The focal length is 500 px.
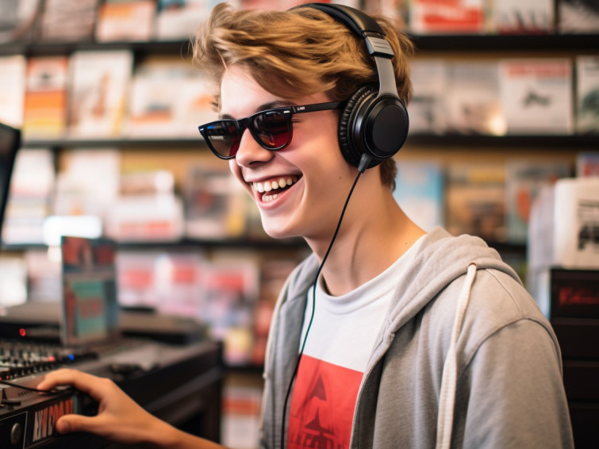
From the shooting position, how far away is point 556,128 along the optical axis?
7.16 feet

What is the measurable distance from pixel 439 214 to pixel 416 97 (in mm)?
534

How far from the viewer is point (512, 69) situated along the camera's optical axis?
7.29 feet

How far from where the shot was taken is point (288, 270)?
7.69ft

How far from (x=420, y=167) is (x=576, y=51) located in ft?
2.92

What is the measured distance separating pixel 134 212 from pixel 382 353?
190 cm

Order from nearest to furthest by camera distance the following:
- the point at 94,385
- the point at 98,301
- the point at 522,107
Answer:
the point at 94,385
the point at 98,301
the point at 522,107

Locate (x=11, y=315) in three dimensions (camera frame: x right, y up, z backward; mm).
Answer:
(-725, -229, -1240)

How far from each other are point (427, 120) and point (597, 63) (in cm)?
76

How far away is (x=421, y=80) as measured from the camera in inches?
88.3

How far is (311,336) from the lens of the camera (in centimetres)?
105

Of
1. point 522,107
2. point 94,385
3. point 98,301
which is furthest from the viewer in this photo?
point 522,107

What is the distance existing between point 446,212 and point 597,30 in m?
0.98

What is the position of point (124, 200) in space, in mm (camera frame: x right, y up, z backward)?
(-864, 120, -2443)

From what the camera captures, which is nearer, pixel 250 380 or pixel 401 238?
pixel 401 238

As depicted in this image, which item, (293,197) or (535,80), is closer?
(293,197)

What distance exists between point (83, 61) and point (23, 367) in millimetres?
2094

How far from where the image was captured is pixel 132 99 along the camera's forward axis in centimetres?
246

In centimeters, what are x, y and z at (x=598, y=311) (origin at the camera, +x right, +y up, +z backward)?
(63, -18, -105)

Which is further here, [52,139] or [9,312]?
[52,139]

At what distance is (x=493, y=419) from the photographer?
634mm

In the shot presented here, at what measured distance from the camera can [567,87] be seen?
2184 millimetres

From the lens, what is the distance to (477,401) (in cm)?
66
